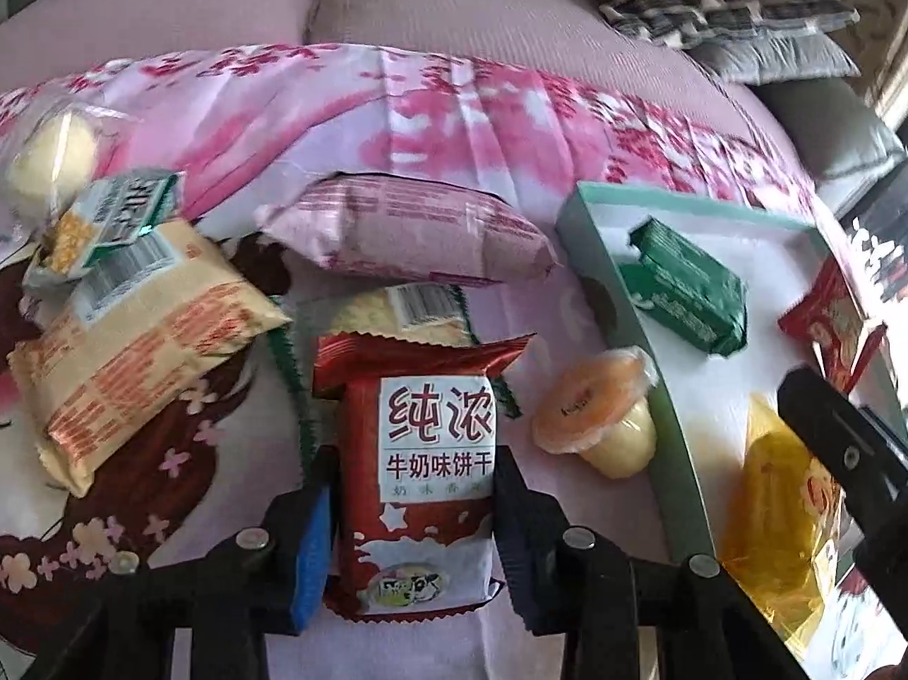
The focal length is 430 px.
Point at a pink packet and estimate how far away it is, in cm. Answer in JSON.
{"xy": [354, 223], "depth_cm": 13.8}
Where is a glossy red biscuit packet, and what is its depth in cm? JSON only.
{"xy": [417, 424], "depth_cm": 10.5}
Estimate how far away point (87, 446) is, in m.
0.11
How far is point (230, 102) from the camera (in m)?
0.22
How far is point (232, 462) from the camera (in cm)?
13.5
